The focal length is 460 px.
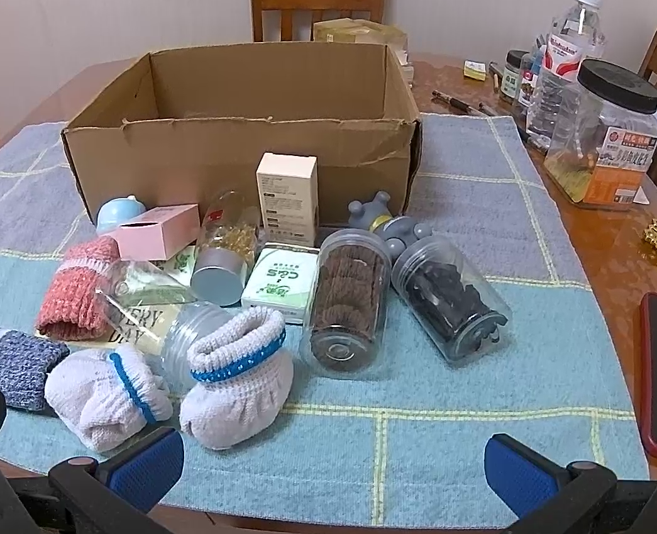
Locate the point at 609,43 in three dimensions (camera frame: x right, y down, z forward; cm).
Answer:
(89.0, -75.5, 119.2)

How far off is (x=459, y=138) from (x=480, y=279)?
292 mm

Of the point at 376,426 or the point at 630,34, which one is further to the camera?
the point at 630,34

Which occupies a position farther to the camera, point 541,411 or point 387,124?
point 387,124

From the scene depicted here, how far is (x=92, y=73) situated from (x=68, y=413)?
806 millimetres

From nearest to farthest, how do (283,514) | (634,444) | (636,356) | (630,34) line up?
(283,514), (634,444), (636,356), (630,34)

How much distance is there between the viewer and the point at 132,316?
12.93 inches

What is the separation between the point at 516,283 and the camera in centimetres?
35.8

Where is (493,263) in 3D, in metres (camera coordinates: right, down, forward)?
(0.137, -0.005, 0.374)

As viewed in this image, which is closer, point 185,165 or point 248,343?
point 248,343

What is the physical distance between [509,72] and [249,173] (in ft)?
1.599

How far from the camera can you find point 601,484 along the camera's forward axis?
7.2 centimetres

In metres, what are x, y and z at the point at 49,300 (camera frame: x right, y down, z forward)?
(-0.202, 0.019, 0.297)

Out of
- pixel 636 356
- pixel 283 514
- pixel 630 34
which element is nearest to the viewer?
pixel 283 514

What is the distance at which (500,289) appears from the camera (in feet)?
1.159

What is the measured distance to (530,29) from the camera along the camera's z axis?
1.219 m

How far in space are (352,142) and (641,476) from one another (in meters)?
0.308

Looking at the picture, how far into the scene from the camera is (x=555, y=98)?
50.7cm

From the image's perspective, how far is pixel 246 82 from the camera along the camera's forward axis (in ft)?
1.712

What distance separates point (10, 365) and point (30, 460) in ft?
0.207

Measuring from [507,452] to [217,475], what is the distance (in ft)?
0.590

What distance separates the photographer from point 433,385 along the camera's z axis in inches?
11.30

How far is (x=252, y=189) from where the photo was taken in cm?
37.3
